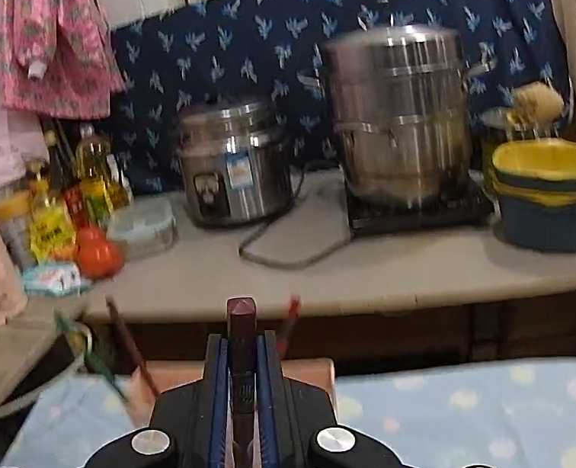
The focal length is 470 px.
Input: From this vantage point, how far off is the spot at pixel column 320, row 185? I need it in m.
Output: ~1.227 m
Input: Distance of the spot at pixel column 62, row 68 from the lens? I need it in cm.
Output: ~113.1 cm
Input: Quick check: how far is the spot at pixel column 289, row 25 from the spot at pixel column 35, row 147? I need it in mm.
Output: ~749 mm
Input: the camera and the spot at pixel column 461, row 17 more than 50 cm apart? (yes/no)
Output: yes
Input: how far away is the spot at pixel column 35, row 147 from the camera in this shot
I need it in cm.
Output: ~113.8 cm
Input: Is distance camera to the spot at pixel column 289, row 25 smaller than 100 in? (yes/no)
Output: yes
